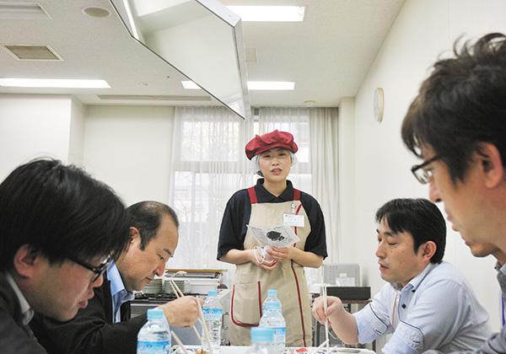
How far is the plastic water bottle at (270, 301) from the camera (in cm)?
211.5
